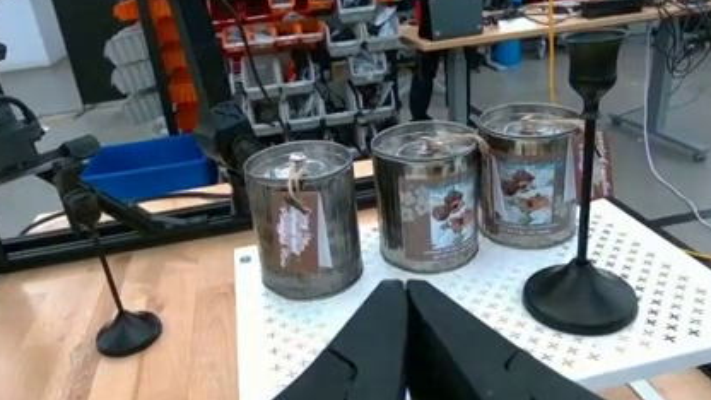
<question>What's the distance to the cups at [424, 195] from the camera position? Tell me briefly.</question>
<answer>Depth: 0.38 metres.</answer>
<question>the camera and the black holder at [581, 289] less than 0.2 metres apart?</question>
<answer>No</answer>
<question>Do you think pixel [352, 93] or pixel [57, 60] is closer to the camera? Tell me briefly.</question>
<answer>Looks like pixel [352, 93].</answer>
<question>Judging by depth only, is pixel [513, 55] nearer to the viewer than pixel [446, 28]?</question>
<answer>No</answer>
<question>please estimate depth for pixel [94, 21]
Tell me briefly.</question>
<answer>Maybe 4.22 metres.</answer>
